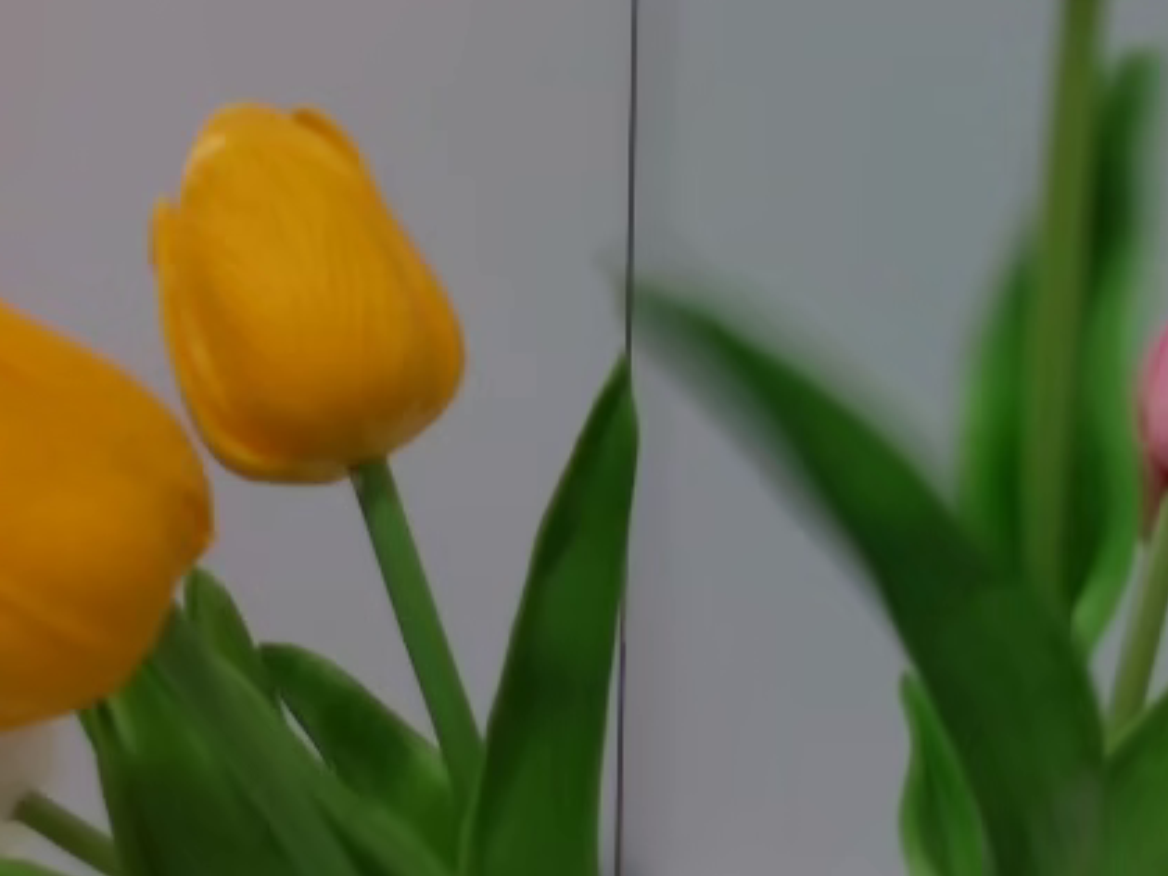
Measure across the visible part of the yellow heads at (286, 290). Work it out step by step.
Actual size ≈ 4.5 cm
Endpoints: (204, 125), (370, 456)
Size in the image = √((370 - 204)² + (456 - 125)²) = 370 px
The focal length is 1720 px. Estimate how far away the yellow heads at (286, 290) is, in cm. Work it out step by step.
Depth = focal length × actual size / size in the image = 1720 × 4.5 / 370 = 20.9 cm
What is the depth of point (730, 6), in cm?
74.5
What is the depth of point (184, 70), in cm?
71.7
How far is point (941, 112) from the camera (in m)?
0.663
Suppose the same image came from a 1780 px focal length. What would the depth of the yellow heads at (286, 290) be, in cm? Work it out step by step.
Depth = focal length × actual size / size in the image = 1780 × 4.5 / 370 = 21.6 cm
